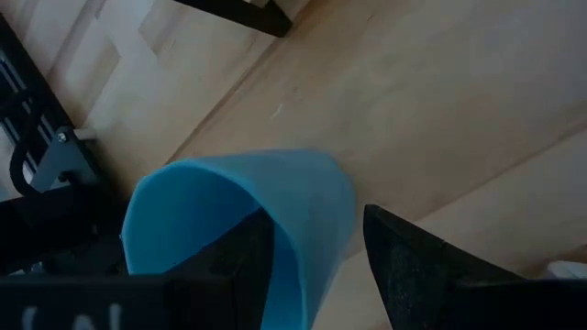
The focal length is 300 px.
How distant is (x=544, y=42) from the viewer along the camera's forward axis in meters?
0.131

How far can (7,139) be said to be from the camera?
1.081ft

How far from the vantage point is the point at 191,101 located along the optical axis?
224 mm

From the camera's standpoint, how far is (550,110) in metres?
0.135

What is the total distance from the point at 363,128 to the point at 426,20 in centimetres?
6.3

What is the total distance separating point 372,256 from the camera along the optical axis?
0.095m

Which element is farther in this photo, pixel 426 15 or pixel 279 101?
pixel 279 101

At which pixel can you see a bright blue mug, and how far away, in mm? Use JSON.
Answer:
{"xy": [274, 211], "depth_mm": 95}

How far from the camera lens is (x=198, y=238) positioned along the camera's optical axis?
14.8 cm

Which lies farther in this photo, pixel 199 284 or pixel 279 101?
pixel 279 101

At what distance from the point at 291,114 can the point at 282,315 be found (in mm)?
119

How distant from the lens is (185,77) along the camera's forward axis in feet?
0.725

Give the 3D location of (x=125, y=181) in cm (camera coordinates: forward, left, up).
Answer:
(27.7, 16.0, -1.3)

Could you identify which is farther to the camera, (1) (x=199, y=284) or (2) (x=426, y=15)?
(2) (x=426, y=15)

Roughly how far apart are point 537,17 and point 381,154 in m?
0.092

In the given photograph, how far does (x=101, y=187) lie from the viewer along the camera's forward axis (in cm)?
26.1

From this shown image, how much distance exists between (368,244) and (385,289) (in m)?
0.016

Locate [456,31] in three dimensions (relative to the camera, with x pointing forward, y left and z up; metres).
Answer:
(0.144, -0.079, 0.067)
